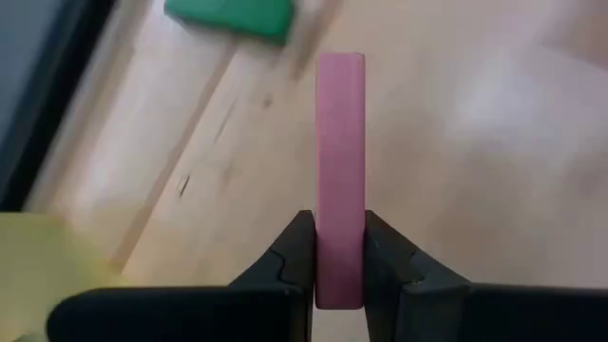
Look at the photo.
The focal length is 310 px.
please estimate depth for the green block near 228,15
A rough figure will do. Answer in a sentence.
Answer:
In this image, the depth of the green block near 228,15 is roughly 16 cm.
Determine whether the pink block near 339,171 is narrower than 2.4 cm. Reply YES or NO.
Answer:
YES
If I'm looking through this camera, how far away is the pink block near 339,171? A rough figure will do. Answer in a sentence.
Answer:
The photo places the pink block near 339,171 at a depth of 8 cm.
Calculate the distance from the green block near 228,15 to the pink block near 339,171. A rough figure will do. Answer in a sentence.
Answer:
The straight-line distance between the green block near 228,15 and the pink block near 339,171 is 13 cm.
